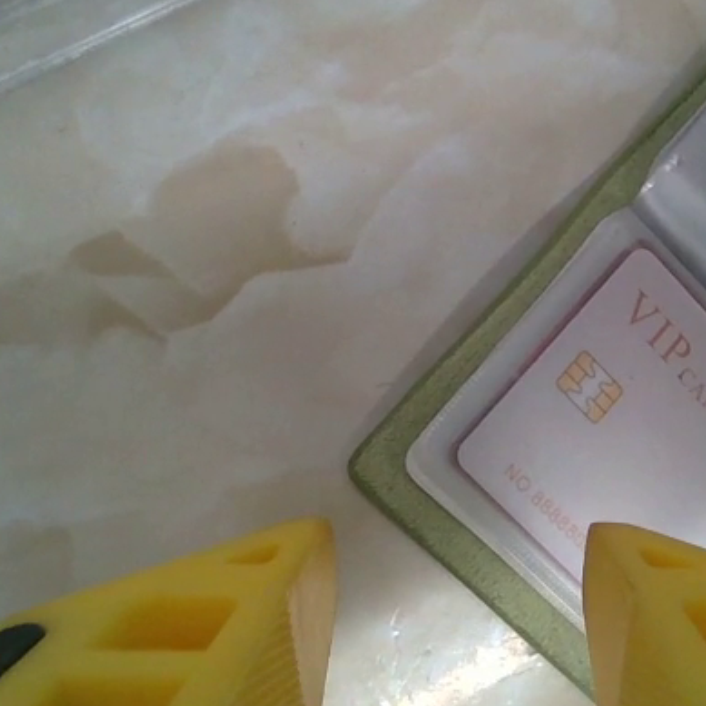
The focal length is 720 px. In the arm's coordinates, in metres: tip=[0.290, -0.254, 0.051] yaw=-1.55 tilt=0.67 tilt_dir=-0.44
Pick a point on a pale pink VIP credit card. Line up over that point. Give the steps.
Pale pink VIP credit card: at (666, 436)
Where the gripper would land: (390, 512)
Error right in the picture ≈ 0.051 m
Error up in the picture ≈ 0.013 m
Picture right, in the arm's axes = (cos(yaw), sin(yaw)) = (cos(-1.55), sin(-1.55)) = (0.021, -1.000)
Picture up, in the arm's axes = (-sin(yaw), cos(yaw)) = (1.000, 0.021)
Move = error right × picture right + error up × picture up = 0.051 × (0.021, -1.000) + 0.013 × (1.000, 0.021) = (0.014, -0.051) m
New position = tip + move = (0.290, -0.254) + (0.014, -0.051) = (0.304, -0.305) m
Distance to move = √(0.014² + (-0.051)²) = 0.053 m
Lined up to begin with (within 0.02 m)? 0.053 ≥ 0.02, so no
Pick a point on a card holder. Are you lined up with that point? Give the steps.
Card holder: at (438, 519)
Where the gripper would land: (390, 512)
Error right in the picture ≈ 0.009 m
Error up in the picture ≈ -0.002 m
Picture right, in the arm's axes = (cos(yaw), sin(yaw)) = (cos(-1.55), sin(-1.55)) = (0.021, -1.000)
Picture up, in the arm's axes = (-sin(yaw), cos(yaw)) = (1.000, 0.021)
Move = error right × picture right + error up × picture up = 0.009 × (0.021, -1.000) + (-0.002) × (1.000, 0.021) = (-0.002, -0.009) m
New position = tip + move = (0.290, -0.254) + (-0.002, -0.009) = (0.288, -0.263) m
Distance to move = √((-0.002)² + (-0.009)²) = 0.009 m
Lined up (within 0.02 m)? 0.009 < 0.02, so yes
